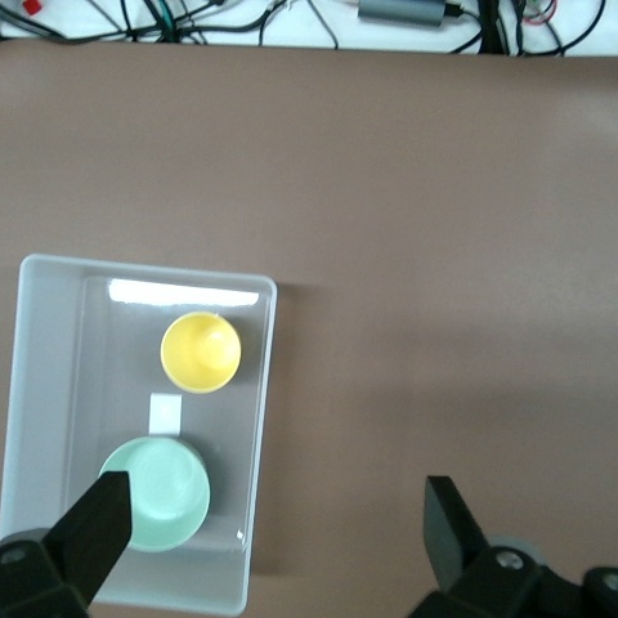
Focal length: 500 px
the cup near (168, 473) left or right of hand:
Left
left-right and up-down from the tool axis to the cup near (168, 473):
0.152 m to the left, 0.152 m down
